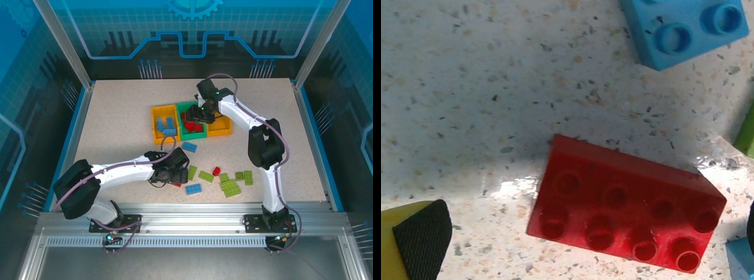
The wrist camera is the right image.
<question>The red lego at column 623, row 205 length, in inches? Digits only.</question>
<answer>2.5</answer>
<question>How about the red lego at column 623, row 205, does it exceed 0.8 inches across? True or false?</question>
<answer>true</answer>
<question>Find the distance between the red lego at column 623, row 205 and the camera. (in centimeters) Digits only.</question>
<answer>10.3</answer>
